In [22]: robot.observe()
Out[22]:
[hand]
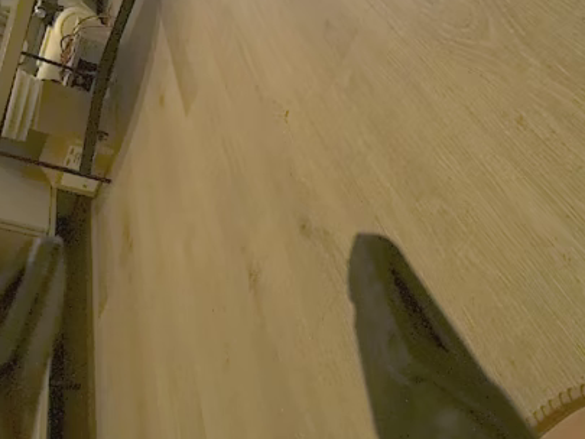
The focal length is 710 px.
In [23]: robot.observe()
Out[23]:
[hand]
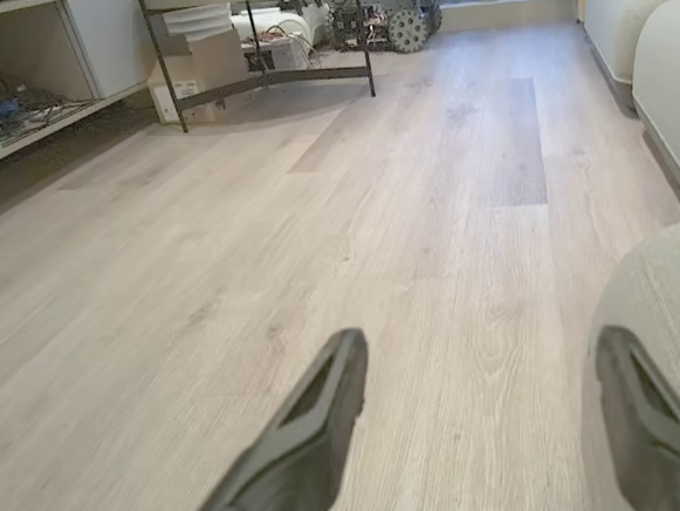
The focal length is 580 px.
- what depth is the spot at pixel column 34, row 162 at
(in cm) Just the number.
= 236
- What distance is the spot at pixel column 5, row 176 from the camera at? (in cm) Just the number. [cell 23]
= 226
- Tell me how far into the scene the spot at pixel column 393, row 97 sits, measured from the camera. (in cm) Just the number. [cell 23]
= 232
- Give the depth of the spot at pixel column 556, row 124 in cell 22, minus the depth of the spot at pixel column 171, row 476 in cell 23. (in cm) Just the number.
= -11
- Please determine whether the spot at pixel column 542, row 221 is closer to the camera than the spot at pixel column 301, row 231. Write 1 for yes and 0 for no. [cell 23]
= 1
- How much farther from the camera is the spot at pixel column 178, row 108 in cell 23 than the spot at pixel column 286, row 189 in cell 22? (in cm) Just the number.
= 109
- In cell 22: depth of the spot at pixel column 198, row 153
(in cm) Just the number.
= 166
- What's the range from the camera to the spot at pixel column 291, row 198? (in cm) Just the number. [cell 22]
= 119
